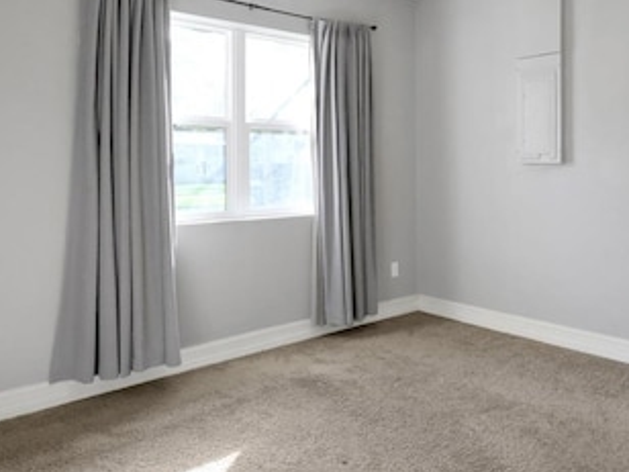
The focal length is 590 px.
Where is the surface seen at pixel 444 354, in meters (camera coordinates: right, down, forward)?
(0.86, 0.76, 3.89)

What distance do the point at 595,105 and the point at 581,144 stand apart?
269 mm

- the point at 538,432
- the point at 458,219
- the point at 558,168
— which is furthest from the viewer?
the point at 458,219

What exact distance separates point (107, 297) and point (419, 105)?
2816mm

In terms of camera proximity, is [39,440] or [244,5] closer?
[39,440]

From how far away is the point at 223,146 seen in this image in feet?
13.1

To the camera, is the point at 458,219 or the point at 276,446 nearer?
the point at 276,446

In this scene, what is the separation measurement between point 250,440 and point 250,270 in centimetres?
141

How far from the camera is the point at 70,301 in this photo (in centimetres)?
336

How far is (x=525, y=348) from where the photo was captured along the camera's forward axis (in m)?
3.93

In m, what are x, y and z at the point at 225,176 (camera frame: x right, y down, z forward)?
(-0.56, -0.41, 4.02)

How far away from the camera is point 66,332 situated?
3360 millimetres

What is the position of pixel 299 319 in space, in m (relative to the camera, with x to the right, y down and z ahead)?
(-0.08, 0.58, 4.36)

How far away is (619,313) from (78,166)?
10.7 feet

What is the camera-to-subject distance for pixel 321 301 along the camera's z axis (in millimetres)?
4399

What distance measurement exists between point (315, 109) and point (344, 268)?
117 centimetres

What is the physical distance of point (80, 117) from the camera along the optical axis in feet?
10.8

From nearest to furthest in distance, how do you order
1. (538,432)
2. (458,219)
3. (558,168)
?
(538,432) → (558,168) → (458,219)

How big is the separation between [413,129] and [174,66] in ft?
6.75

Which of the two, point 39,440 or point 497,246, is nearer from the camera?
point 39,440

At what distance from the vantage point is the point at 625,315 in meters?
3.55

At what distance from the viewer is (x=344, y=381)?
139 inches

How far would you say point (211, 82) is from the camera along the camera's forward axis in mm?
3897
